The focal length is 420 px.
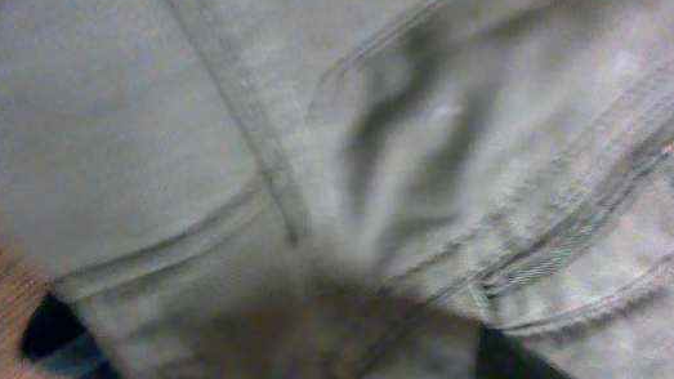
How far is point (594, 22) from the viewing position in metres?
0.108

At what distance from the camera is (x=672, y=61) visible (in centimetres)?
11.6

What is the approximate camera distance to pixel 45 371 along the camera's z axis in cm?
10.9

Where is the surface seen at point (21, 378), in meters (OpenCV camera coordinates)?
(-0.082, 0.049, 0.108)

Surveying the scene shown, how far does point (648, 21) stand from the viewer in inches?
4.44

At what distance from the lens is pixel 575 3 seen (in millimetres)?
107

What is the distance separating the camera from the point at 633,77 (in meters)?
0.113

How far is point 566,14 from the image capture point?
106 millimetres

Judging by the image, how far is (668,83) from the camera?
115 millimetres

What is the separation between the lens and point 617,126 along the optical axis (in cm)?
11.2
